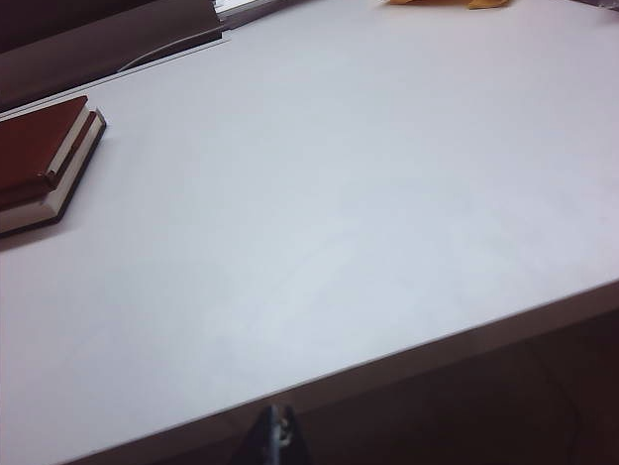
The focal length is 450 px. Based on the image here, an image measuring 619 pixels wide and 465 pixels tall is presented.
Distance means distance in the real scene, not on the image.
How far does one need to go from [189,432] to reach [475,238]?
185 mm

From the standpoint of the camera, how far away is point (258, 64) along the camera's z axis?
21.37 inches

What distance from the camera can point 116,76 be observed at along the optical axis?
645 millimetres

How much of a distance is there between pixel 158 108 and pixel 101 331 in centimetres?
31.7

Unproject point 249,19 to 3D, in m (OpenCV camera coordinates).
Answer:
(-0.092, -0.324, 0.690)

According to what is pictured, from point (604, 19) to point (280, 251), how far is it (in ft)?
1.25

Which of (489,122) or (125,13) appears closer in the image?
(489,122)

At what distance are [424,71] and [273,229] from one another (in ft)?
0.76

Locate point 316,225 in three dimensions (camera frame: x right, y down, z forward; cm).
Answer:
(0.5, -0.5, 30.2)

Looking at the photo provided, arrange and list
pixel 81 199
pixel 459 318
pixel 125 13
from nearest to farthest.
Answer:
pixel 459 318
pixel 81 199
pixel 125 13

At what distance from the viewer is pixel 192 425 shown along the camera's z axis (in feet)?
0.73

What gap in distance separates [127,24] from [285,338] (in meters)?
0.64

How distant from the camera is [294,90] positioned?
1.528ft

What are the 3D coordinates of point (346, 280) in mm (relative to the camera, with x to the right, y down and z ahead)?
(21, 28, 260)

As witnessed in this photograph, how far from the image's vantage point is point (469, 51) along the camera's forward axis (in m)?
0.43

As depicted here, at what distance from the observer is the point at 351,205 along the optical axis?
1.009ft

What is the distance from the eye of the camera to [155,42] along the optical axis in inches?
28.05

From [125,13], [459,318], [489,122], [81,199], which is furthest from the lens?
[125,13]

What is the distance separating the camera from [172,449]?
0.23 meters

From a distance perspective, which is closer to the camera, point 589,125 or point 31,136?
point 589,125

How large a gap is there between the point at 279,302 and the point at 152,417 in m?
0.09

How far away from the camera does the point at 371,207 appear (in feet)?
0.99

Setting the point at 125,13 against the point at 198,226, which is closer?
the point at 198,226
